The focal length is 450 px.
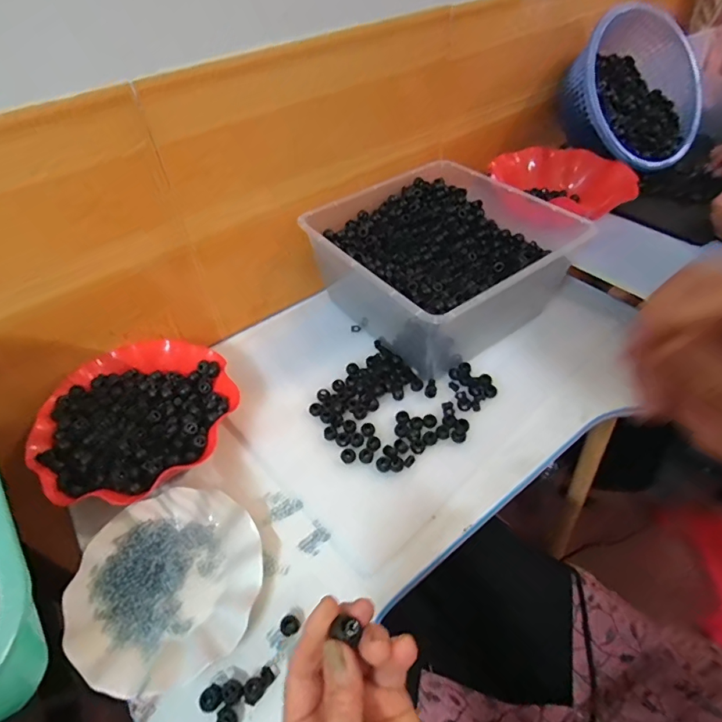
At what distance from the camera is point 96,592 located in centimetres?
43.4

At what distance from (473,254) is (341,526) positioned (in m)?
0.45

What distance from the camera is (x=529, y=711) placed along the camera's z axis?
0.45 m

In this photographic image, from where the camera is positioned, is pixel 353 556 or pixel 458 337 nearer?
pixel 353 556

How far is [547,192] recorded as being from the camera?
81.7cm

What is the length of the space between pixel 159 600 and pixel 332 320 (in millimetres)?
425

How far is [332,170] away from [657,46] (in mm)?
644

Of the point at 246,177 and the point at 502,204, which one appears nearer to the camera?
the point at 246,177

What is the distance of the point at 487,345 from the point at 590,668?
15.00 inches

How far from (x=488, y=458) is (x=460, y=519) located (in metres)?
0.08

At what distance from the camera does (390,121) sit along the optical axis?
2.474 feet

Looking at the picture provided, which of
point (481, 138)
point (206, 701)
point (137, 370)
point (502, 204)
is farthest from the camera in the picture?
point (481, 138)

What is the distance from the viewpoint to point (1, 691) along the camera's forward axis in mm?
290

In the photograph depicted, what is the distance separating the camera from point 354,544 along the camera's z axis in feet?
1.54

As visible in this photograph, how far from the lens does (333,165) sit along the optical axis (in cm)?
81.5

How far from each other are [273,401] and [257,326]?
0.16m

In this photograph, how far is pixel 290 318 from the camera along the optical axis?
0.71 m

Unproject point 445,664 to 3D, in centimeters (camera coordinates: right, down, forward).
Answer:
(9.0, 32.3, 48.3)

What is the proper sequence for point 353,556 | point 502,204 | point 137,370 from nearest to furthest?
1. point 353,556
2. point 137,370
3. point 502,204

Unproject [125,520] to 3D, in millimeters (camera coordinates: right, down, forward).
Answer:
(-254, 172, 480)

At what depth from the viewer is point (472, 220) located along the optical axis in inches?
28.43

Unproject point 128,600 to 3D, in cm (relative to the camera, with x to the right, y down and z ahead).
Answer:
(-22.5, 23.2, 43.1)
